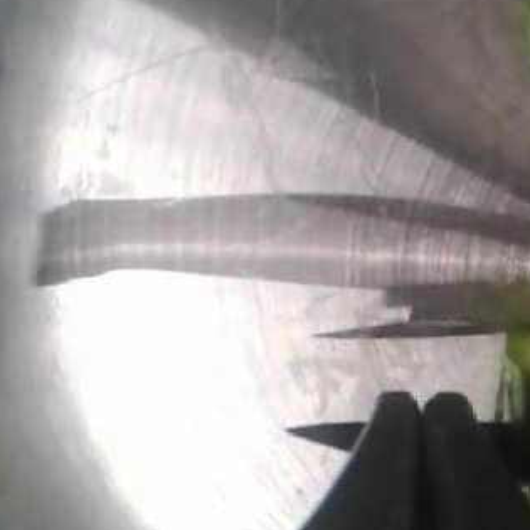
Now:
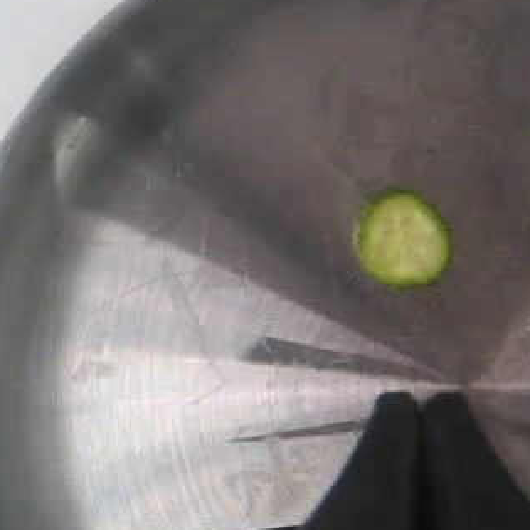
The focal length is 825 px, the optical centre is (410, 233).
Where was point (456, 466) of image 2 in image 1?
on the gripper
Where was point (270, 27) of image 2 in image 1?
out of view
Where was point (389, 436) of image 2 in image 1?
on the gripper
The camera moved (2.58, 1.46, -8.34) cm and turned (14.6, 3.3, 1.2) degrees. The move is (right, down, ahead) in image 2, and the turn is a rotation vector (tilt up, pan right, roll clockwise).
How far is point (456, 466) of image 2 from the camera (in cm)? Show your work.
Same point in image 1: it moves with the camera, so can't triangulate
Depth by eye ≈ 9.2 cm
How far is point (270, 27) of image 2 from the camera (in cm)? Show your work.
Same point in image 1: out of view, so can't triangulate
Depth by eye ≈ 21.2 cm
